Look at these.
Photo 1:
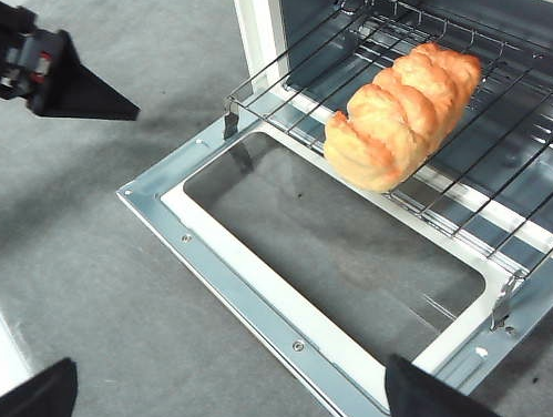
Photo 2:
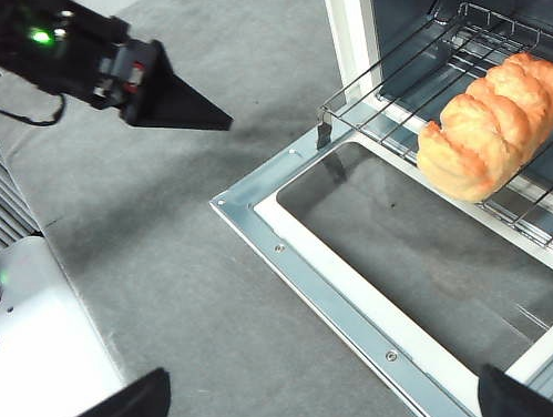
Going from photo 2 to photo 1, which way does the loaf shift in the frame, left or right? Left
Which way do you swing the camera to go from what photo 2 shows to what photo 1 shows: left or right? Right
